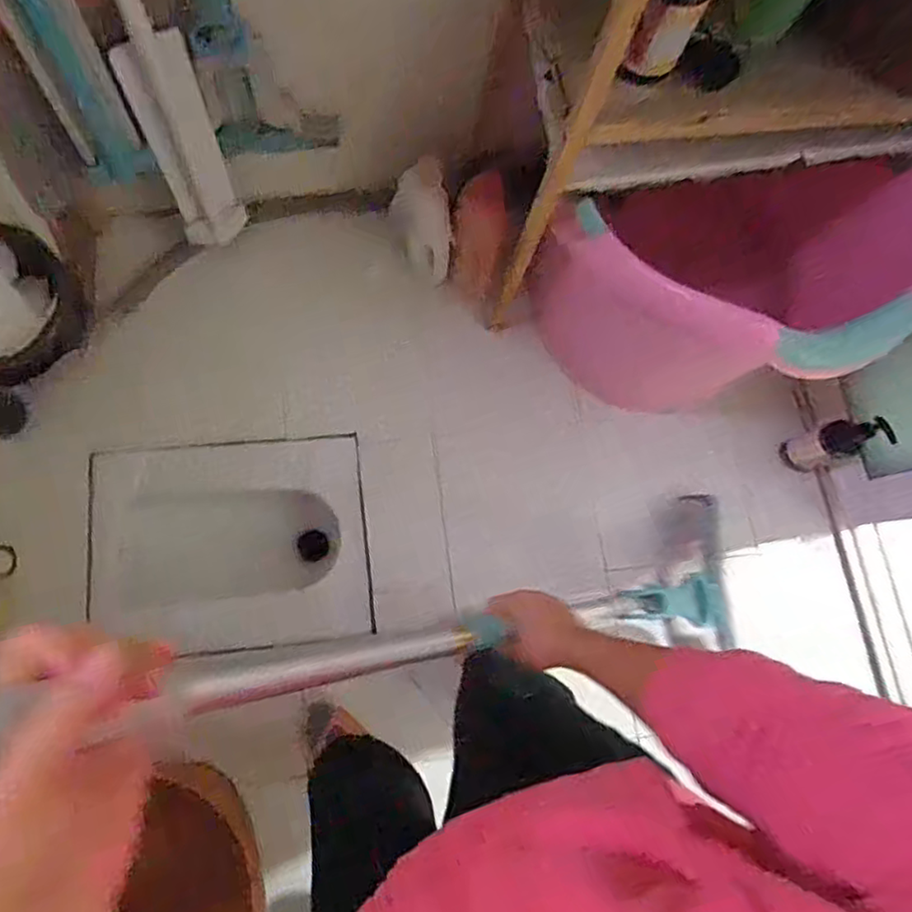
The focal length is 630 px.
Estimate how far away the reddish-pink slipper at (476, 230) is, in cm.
128.3
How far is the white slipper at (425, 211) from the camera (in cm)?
128.1
